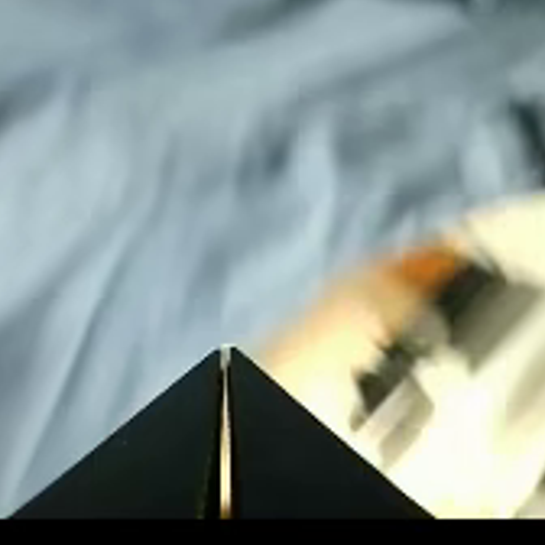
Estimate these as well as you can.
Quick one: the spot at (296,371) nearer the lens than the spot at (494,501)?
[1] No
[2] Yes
[2] Yes
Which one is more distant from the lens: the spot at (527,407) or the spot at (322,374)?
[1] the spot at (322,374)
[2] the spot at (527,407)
[2] the spot at (527,407)
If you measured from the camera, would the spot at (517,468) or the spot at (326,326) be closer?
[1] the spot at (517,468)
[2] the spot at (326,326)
[2] the spot at (326,326)
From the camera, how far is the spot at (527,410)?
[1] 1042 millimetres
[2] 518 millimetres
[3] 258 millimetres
[2] 518 millimetres
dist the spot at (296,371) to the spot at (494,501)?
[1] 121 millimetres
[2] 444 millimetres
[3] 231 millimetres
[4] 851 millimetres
[3] 231 millimetres
